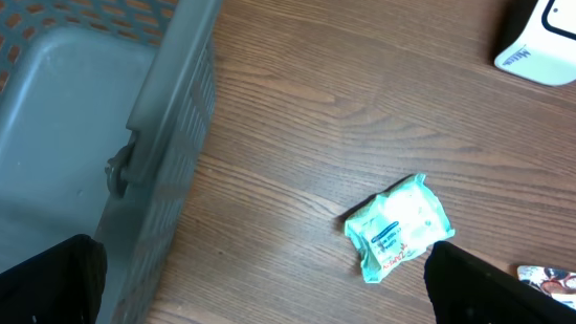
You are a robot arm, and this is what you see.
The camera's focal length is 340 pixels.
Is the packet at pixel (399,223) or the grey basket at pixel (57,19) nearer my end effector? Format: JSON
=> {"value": "packet"}
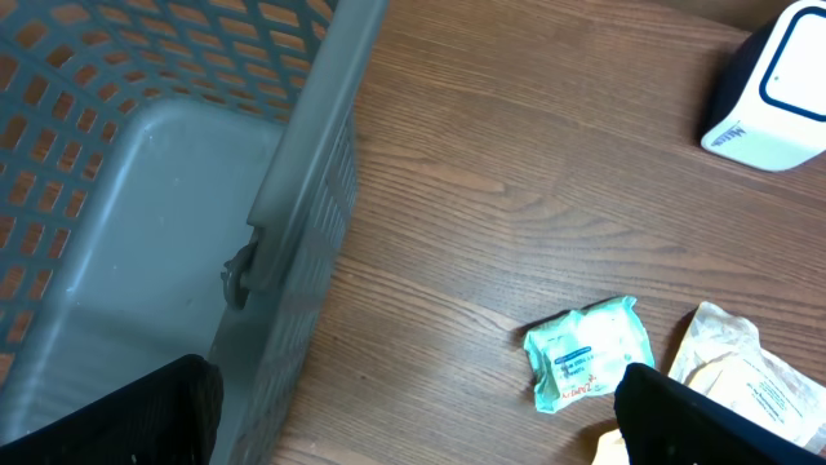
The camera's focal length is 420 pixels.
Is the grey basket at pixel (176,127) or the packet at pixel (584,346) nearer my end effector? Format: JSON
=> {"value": "packet"}
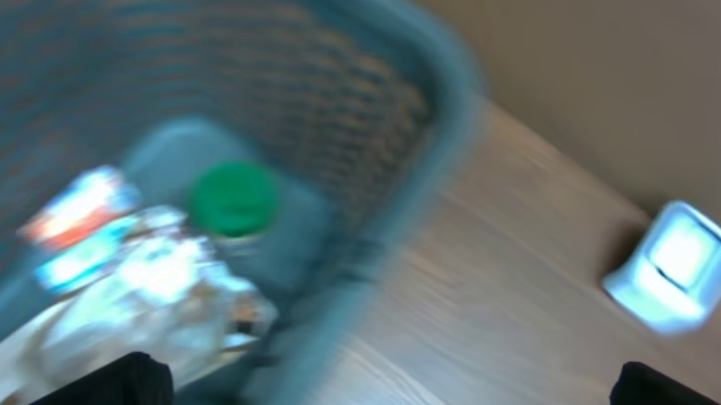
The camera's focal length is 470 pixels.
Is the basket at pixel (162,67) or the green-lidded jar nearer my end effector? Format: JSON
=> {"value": "green-lidded jar"}
